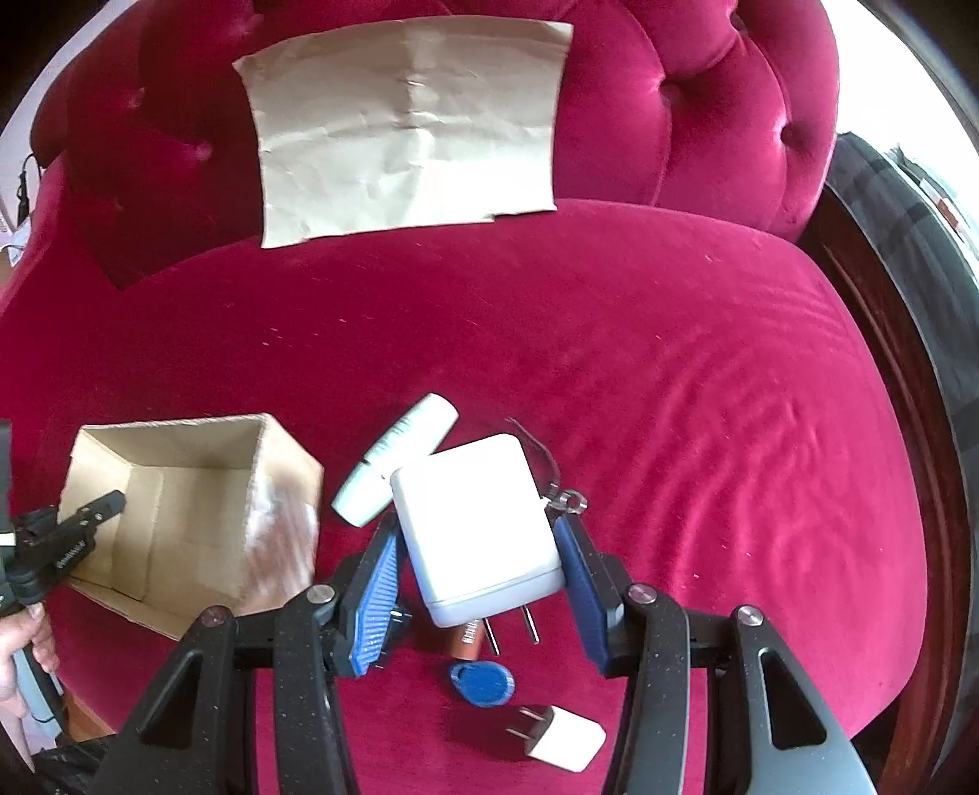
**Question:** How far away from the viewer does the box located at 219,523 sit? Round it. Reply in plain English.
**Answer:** 20 cm, roughly.

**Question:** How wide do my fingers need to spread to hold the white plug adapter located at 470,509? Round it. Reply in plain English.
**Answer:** About 4 cm across.

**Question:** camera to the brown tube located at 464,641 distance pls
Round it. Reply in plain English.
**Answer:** Roughly 17 cm from the viewpoint.

